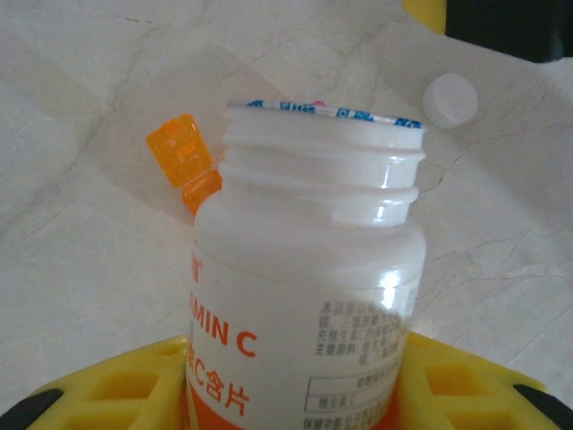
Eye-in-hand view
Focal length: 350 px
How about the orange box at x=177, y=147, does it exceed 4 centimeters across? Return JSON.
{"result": false}

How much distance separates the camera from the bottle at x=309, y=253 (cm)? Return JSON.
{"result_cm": 5.6}

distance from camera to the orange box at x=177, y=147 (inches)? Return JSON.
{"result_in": 7.6}

